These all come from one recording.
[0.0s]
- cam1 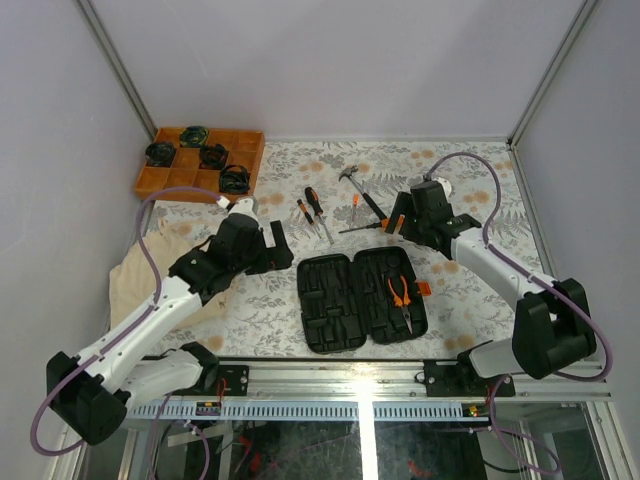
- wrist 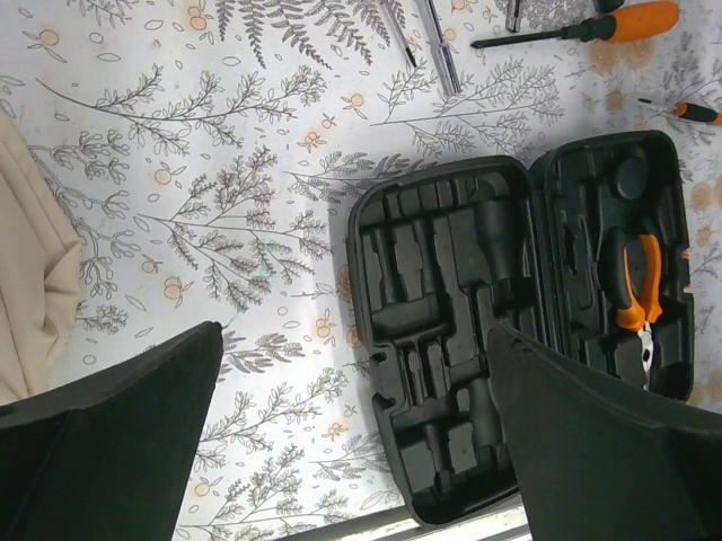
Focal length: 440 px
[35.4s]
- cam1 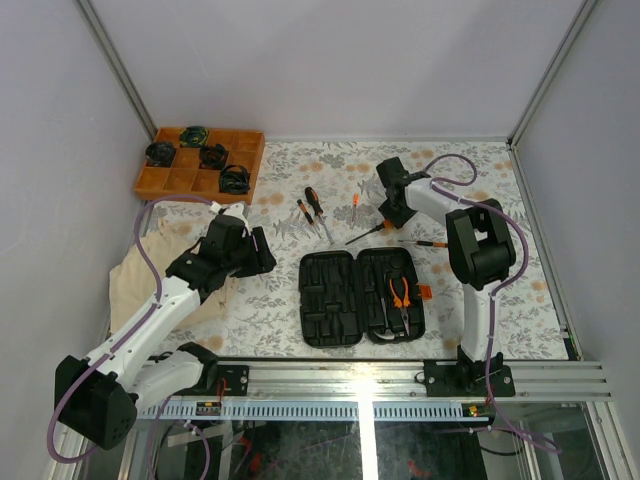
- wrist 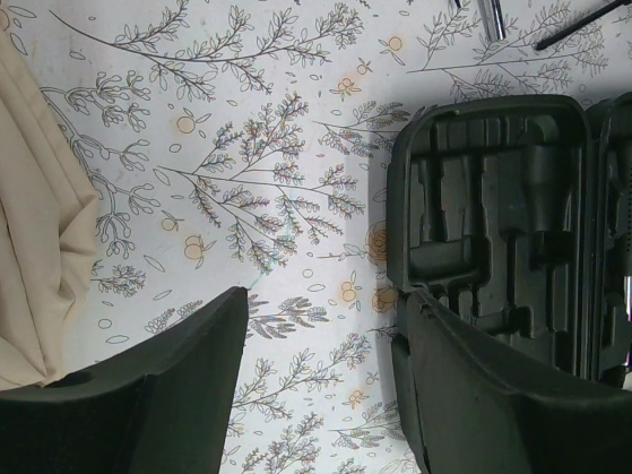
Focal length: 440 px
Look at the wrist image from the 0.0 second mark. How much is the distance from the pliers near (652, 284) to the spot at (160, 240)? It comes to 15.3 inches.
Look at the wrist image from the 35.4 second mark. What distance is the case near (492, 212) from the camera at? It's roughly 10.8 inches from the lens.
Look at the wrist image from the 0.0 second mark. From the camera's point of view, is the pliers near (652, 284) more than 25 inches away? no
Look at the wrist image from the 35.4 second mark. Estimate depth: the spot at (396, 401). Depth: 12.1 inches.
